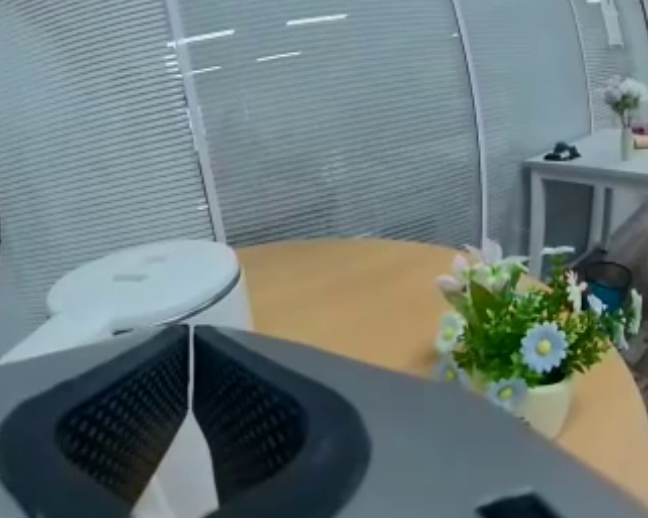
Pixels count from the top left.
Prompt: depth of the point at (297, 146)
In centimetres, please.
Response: About 91.4 centimetres

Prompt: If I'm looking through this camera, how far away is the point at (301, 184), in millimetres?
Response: About 967 millimetres

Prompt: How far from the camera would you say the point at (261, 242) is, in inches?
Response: About 38.9 inches

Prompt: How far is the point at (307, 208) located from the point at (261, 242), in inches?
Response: About 7.4 inches

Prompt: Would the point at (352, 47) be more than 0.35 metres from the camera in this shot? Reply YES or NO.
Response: YES

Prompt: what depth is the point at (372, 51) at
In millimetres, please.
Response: About 902 millimetres

